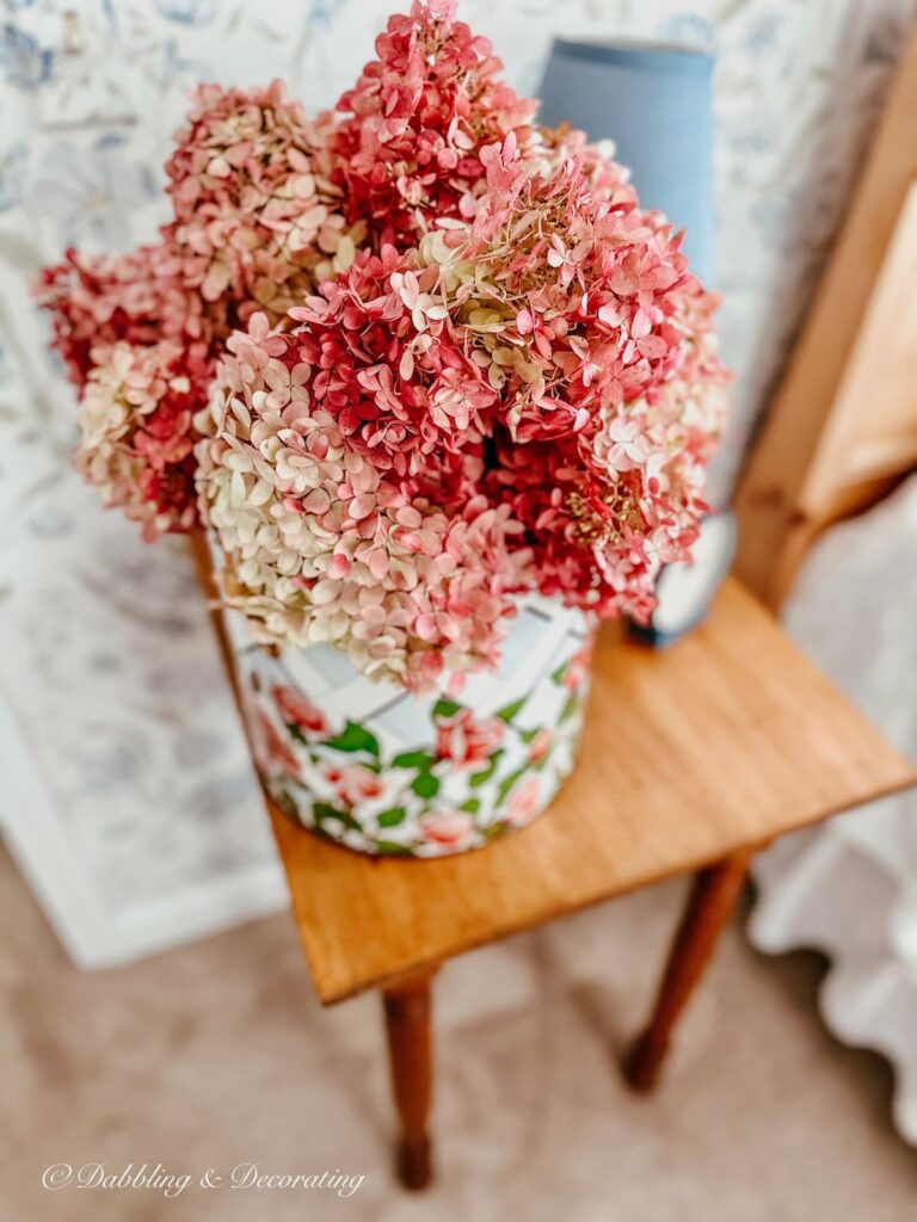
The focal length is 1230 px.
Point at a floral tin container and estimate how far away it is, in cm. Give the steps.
Location: (418, 740)
Opposite edges: (254, 757), (579, 722)
Apparent span = sqrt((579 - 254)^2 + (757 - 722)^2) = 327 px
Real span ≈ 21.4 cm
Depth = focal length * real span / apparent span = 1230 * 21.4 / 327 = 80.5 cm
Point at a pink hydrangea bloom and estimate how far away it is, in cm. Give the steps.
Location: (344, 530)
Opposite edges: (211, 402), (494, 662)
Apparent span = sqrt((494 - 211)^2 + (662 - 402)^2) = 384 px
Real span ≈ 20.4 cm
Depth = focal length * real span / apparent span = 1230 * 20.4 / 384 = 65.3 cm
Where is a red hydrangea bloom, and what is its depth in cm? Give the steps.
Location: (141, 434)
Opposite edges: (134, 346), (153, 537)
Apparent span = sqrt((153 - 134)^2 + (537 - 346)^2) = 192 px
Real span ≈ 11.0 cm
Depth = focal length * real span / apparent span = 1230 * 11.0 / 192 = 70.5 cm
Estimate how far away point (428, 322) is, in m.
0.59
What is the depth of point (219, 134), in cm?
67.7
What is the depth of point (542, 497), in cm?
68.4
